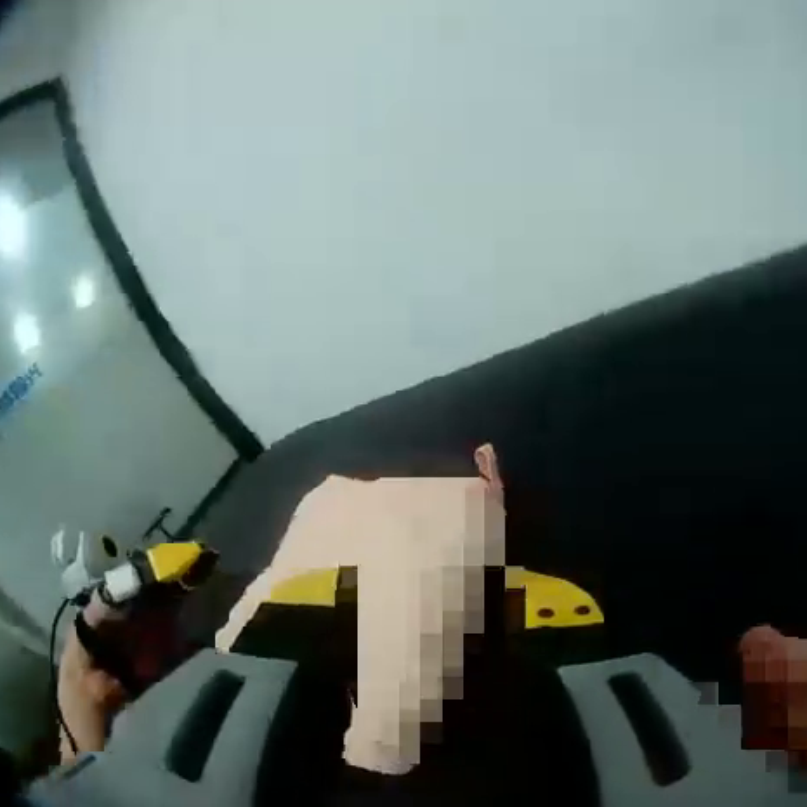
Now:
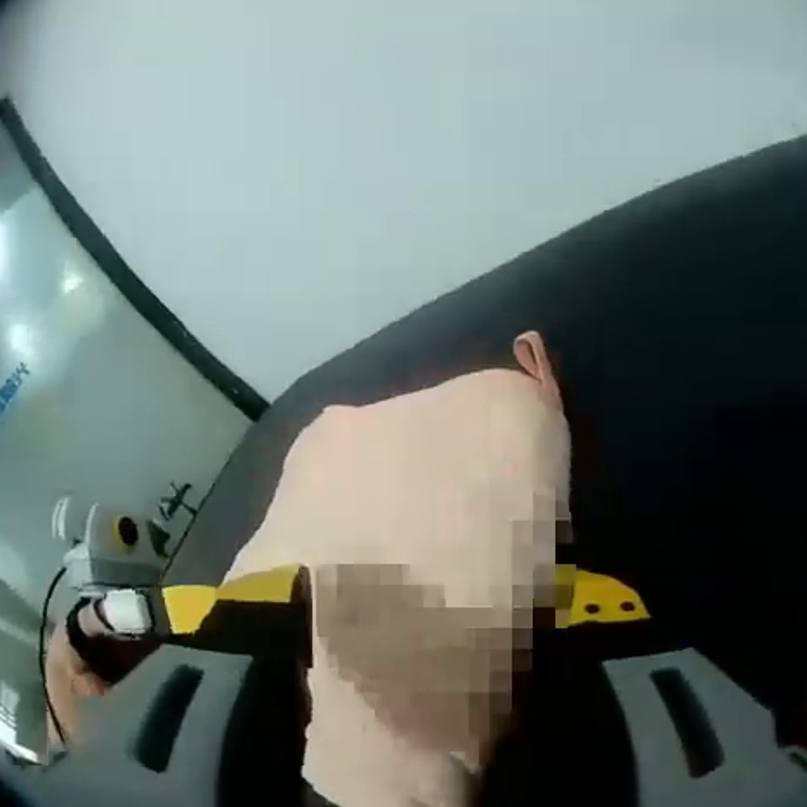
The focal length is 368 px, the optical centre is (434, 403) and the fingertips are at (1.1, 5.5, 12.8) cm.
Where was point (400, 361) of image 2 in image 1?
[391, 435]
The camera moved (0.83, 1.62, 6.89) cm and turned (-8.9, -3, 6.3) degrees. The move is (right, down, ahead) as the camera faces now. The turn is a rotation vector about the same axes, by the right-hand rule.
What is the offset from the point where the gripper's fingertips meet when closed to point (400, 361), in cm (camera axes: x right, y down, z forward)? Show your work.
In image 1: (391, 435)
Lens distortion: small
Without the rotation = (391, 435) rotated by (8.9, 3, -6.3) degrees = (411, 381)
Disparity in y = 381 - 361 = 20 px
Pixels from centre = 381 - 403 = -22 px
Depth = (focal length · move down - pixels from centre · move ahead) / disparity = (368 · 1.62 - (-22) · 6.89) / 20 = (596.16 - (-151.58)) / 20 = 747.74 / 20 = 37.4 cm
Right of the camera = (x - centre x) · depth / focal length = (400 - 434) · 37.4 / 368 = -3.5 cm
Down from the camera = (y - centre y) · depth / focal length = (361 - 403) · 37.4 / 368 = -4.3 cm
Offset = (right, down, depth) - fingertips = (-3.5, -4.3, 37.4) - (1.1, 5.5, 12.8) = (-4.6, -9.8, 24.6) cm
Between the fingers? no
